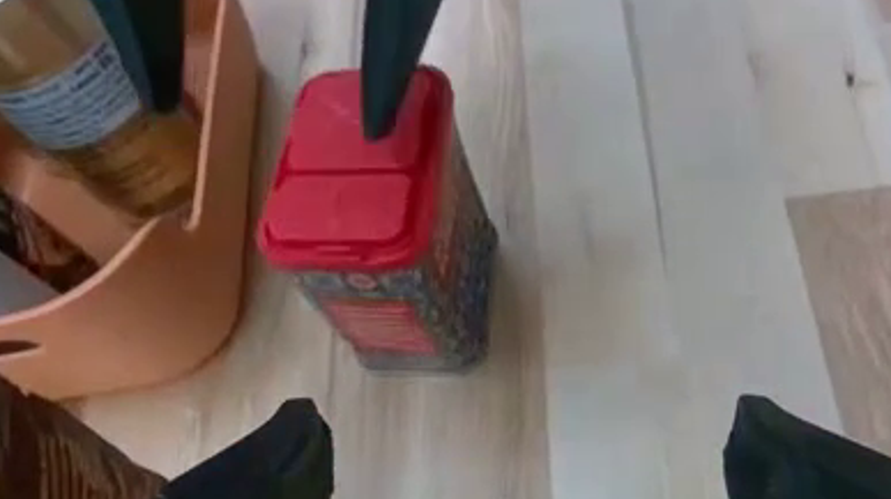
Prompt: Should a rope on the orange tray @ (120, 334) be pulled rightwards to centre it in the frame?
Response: Yes

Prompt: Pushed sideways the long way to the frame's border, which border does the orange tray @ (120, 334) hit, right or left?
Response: Right

